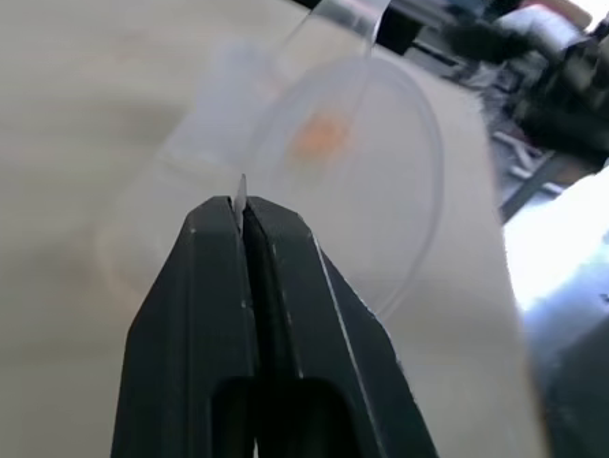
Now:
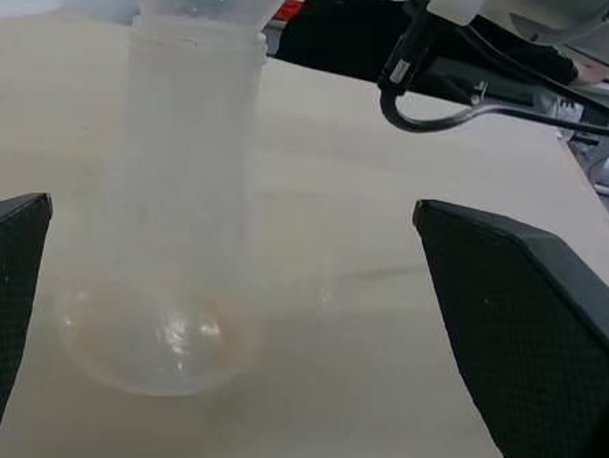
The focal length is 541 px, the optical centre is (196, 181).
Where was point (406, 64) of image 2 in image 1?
moved
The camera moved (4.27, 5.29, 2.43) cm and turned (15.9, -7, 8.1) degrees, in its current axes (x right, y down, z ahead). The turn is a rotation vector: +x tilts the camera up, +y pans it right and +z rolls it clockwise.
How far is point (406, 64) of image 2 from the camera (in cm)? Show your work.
Same point in image 1: it moved, so can't triangulate
Depth ≈ 20.0 cm
